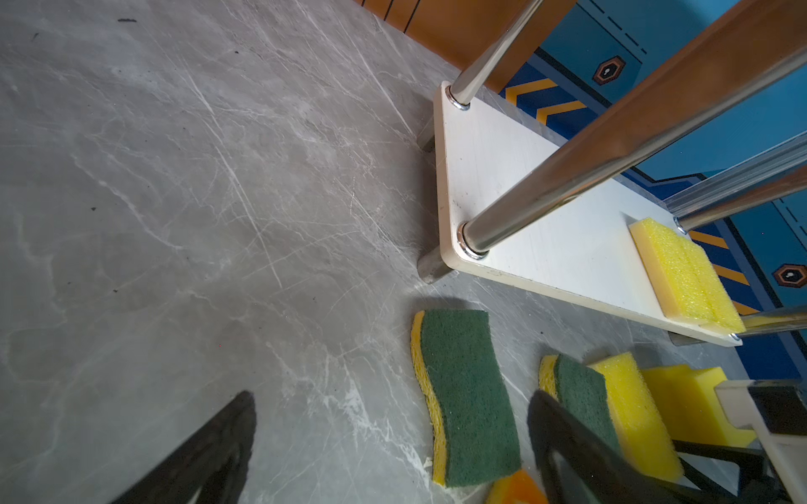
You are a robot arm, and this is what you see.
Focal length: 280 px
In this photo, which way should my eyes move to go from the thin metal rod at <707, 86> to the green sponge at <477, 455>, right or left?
Left.

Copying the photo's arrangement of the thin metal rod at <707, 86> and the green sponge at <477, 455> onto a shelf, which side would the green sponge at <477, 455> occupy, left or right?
Left.

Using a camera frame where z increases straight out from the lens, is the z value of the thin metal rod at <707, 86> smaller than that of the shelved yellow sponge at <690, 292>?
Yes.

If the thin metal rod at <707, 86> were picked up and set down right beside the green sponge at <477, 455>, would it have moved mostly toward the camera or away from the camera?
Away from the camera.

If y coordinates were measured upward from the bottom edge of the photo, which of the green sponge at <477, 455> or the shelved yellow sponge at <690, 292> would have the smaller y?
The green sponge.

